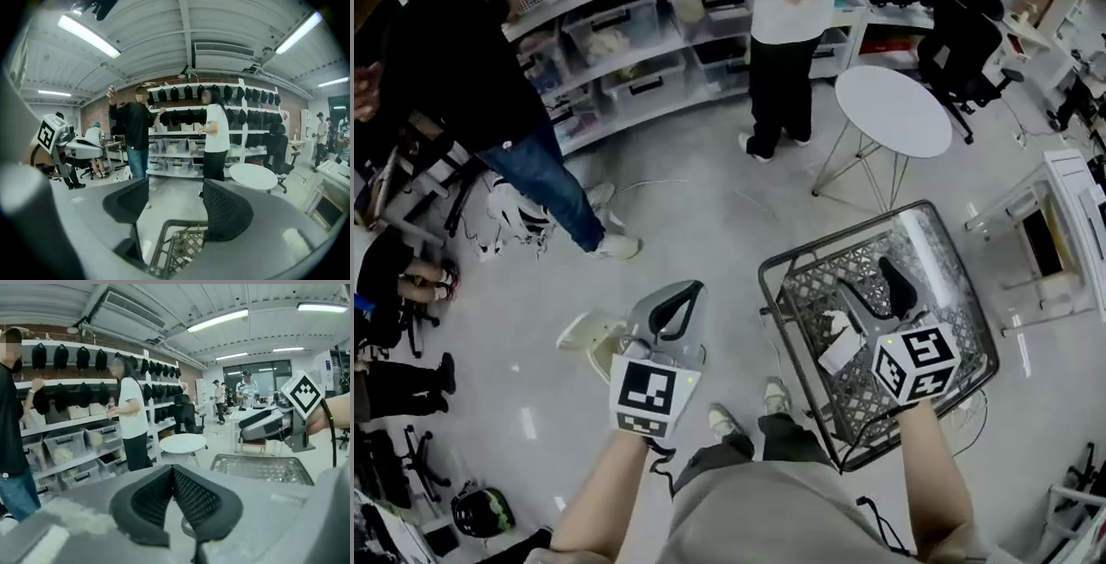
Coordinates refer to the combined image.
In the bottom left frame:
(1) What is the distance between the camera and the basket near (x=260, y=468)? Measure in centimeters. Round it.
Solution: About 60 centimetres.
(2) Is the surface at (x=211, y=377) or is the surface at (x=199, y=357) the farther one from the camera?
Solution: The surface at (x=211, y=377).
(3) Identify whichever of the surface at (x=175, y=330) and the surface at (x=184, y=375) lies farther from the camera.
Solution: The surface at (x=184, y=375).
